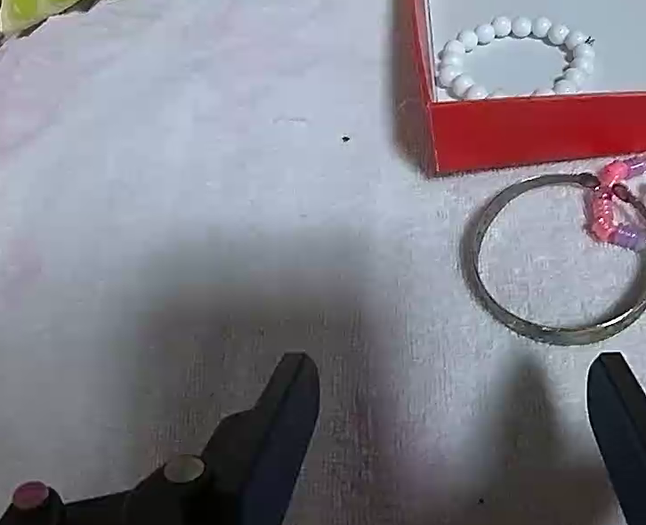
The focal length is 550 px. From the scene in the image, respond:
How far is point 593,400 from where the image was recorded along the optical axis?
0.348 ft

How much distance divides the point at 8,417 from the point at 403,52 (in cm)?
24.1

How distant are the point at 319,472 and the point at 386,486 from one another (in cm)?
2.0

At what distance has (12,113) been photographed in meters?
0.333

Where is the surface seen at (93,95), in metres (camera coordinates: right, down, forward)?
(-0.144, -0.096, 0.302)

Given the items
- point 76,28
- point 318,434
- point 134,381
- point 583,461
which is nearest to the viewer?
point 583,461

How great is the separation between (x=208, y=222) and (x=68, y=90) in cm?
19.1

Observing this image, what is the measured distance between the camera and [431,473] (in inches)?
5.55

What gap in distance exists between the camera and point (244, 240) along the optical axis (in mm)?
204

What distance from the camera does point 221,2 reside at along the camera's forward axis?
330mm

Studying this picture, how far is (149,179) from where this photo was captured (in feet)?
0.784

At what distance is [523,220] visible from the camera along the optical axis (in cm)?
17.6

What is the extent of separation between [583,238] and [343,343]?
86mm

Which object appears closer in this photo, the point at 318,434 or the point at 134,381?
the point at 318,434

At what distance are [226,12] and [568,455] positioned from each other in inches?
12.16

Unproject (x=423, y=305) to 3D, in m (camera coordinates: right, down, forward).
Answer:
(0.031, 0.014, 0.169)

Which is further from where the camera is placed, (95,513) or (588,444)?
(588,444)

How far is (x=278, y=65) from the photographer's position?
0.869ft

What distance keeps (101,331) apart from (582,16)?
25.6 centimetres

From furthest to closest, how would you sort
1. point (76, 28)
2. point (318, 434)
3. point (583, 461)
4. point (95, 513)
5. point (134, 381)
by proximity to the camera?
point (76, 28)
point (134, 381)
point (318, 434)
point (583, 461)
point (95, 513)

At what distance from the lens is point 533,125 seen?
0.558 feet

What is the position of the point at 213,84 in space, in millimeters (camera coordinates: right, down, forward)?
(-59, -89, 268)

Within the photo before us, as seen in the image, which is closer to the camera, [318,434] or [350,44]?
[318,434]
